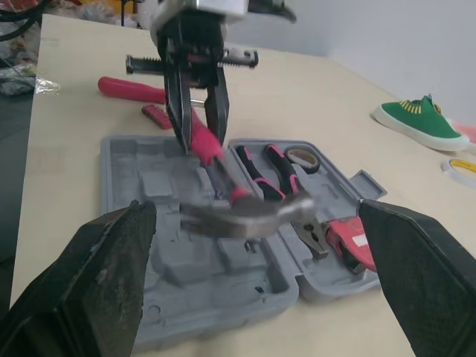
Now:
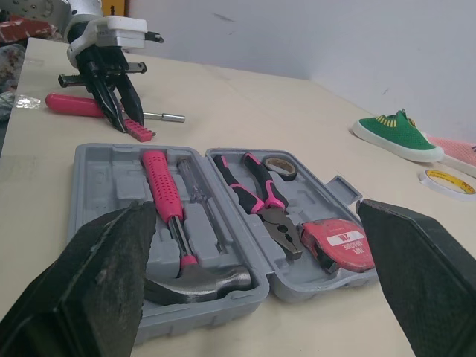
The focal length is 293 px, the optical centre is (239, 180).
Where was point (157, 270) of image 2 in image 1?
[187, 270]
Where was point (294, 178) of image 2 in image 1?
[317, 170]
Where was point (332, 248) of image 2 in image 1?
[358, 248]
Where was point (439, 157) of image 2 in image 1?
[464, 145]
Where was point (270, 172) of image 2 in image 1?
[293, 165]
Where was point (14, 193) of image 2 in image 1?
[43, 186]
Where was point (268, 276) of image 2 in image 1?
[297, 278]
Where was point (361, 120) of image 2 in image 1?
[383, 105]
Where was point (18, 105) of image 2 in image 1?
[39, 91]
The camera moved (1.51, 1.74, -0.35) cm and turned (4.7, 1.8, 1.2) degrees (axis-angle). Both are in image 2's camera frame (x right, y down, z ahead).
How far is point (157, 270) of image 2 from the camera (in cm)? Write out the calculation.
In image 1: (187, 270)
Lens distortion: small
Corrected for the turn = (187, 270) rotated by (-4.7, -1.8, -1.2) degrees = (178, 299)
Shift in y = 299 − 270 = 29 px
Pixels from centre = 299 − 180 = 119 px
Depth = (focal length × move down − pixels from centre × move ahead) ÷ shift = (293 × 1.74 − 119 × (-0.35)) ÷ 29 = (509.82 − (-41.65)) ÷ 29 = 551.47 ÷ 29 = 19.0 cm
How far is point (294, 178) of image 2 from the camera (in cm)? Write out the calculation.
In image 1: (317, 170)
Lens distortion: small
Corrected for the turn = (317, 170) rotated by (-4.7, -1.8, -1.2) degrees = (307, 193)
Shift in y = 193 − 178 = 15 px
Pixels from centre = 193 − 180 = 13 px
Depth = (focal length × move down − pixels from centre × move ahead) ÷ shift = (293 × 1.74 − 13 × (-0.35)) ÷ 15 = (509.82 − (-4.55)) ÷ 15 = 514.37 ÷ 15 = 34.3 cm
